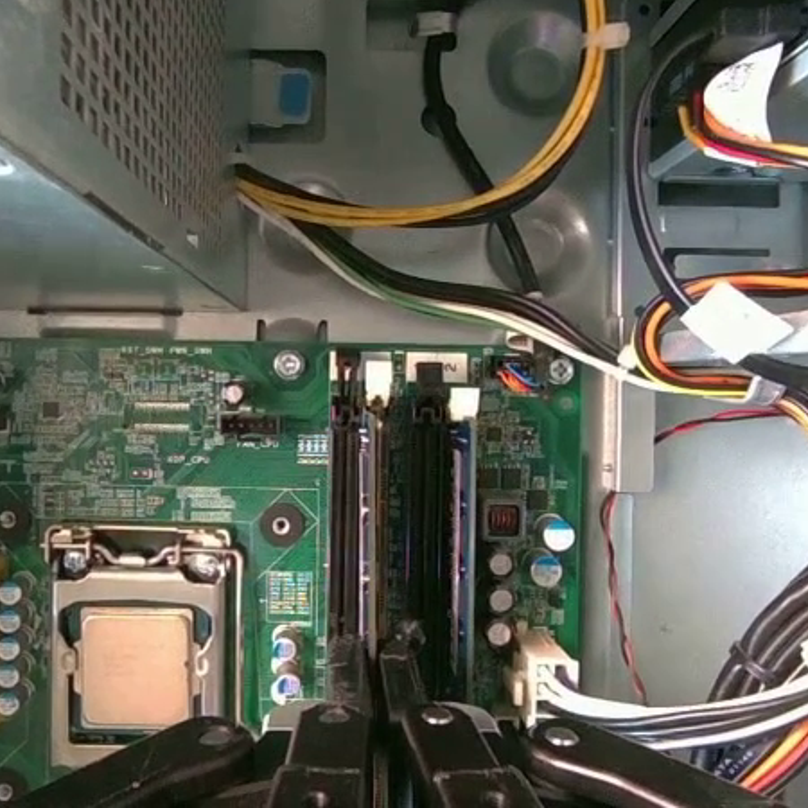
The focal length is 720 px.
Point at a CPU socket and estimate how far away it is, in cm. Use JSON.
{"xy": [144, 597], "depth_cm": 18.8}
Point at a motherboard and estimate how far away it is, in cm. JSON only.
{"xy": [40, 552], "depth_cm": 19.2}
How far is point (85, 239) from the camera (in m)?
0.101
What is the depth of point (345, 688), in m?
0.119
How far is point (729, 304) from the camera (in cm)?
11.6
